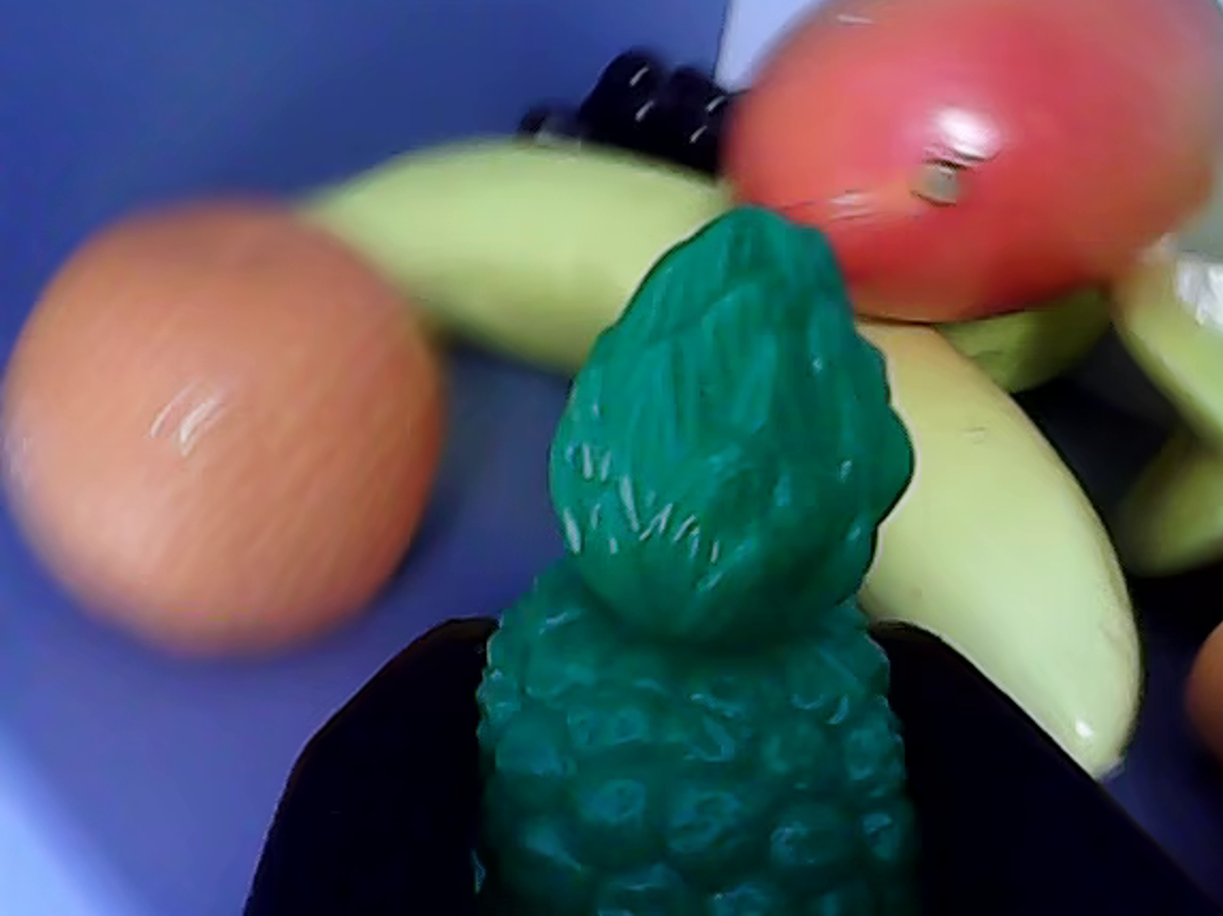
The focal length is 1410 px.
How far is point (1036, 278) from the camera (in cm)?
18.6
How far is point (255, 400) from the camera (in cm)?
14.4
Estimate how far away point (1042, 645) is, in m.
0.161
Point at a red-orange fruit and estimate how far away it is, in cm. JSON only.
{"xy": [982, 116], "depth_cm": 16.8}
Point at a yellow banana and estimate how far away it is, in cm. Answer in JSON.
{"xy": [1004, 534], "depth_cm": 17.0}
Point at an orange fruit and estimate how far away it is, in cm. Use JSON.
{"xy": [216, 415], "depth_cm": 14.2}
